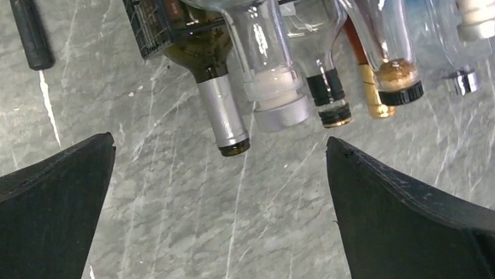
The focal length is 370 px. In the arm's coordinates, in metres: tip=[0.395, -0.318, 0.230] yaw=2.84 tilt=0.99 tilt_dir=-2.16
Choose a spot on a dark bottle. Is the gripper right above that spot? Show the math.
Dark bottle: pixel (198, 50)
Spot straight below the gripper: (137, 127)
Gap right in the picture ~ 0.038 m
Gap up in the picture ~ 0.064 m
Picture right, in the arm's axes = (cos(yaw), sin(yaw)) = (cos(2.84), sin(2.84)) = (-0.955, 0.297)
Picture up, in the arm's axes = (-sin(yaw), cos(yaw)) = (-0.297, -0.955)
Move = gap right * picture right + gap up * picture up = 0.038 * (-0.955, 0.297) + 0.064 * (-0.297, -0.955) = (-0.055, -0.050) m
New position = tip + move = (0.395, -0.318) + (-0.055, -0.050) = (0.340, -0.368) m
Distance to move = sqrt((-0.055)**2 + (-0.050)**2) = 0.074 m
Lined up (within 0.02 m)? 0.074 >= 0.02, so no
